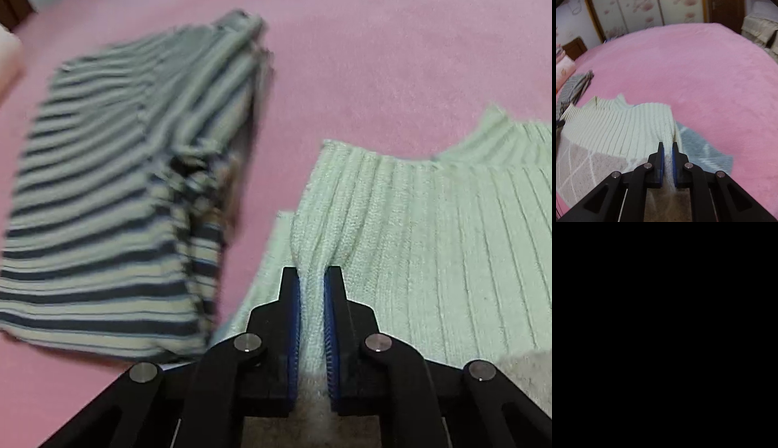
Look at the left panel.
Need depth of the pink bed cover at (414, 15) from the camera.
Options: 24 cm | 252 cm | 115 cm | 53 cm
24 cm
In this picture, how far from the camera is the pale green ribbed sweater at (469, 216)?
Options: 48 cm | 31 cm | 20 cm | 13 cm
13 cm
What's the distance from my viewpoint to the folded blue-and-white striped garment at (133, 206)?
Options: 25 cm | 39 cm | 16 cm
16 cm
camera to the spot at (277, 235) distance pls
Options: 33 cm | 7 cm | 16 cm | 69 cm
16 cm
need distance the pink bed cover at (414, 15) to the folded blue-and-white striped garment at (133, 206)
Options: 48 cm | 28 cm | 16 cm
28 cm
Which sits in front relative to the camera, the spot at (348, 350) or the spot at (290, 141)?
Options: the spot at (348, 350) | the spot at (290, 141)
the spot at (348, 350)
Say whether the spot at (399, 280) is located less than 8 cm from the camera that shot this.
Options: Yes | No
No
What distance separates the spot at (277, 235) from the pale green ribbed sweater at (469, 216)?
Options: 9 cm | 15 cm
9 cm
